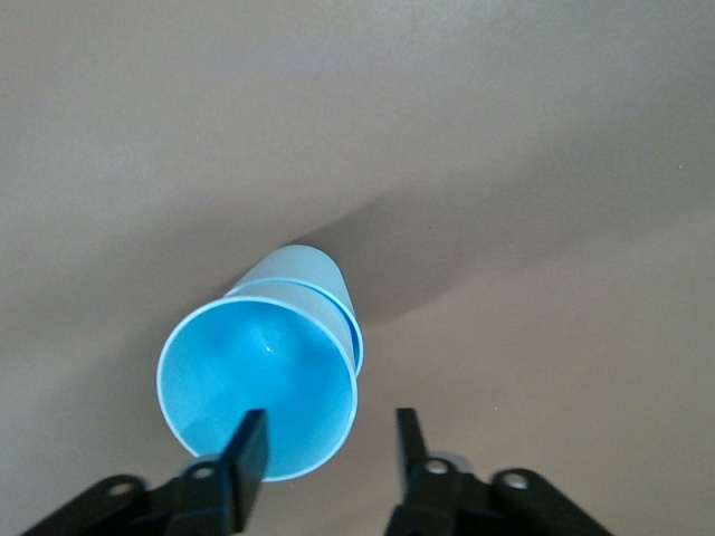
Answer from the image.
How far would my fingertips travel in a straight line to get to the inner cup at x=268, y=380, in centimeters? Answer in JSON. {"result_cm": 8.3}
